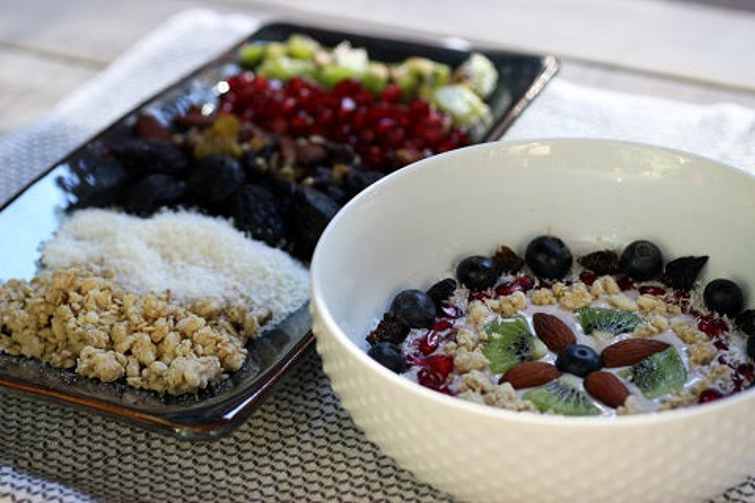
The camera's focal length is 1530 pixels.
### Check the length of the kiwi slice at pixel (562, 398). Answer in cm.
2.4cm

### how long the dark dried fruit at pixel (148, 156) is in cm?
3.5cm

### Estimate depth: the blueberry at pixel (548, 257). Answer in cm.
55.0cm

